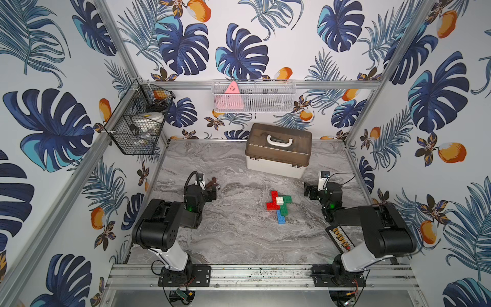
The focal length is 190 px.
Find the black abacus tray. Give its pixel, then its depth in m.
(337, 233), 0.850 m
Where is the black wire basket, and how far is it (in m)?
(135, 126), 0.834 m
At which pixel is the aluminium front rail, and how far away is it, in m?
(120, 277), 0.775 m
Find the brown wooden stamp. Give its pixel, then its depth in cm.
(213, 183), 100.6 cm
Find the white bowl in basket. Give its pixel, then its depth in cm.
(145, 121), 81.2 cm
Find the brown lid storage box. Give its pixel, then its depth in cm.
(270, 150), 91.8 cm
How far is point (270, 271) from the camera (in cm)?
77.5
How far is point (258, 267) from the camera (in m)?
0.787
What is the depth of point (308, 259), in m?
0.807
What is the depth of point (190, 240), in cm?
85.4
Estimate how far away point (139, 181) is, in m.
0.985
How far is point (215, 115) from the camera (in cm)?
113.6
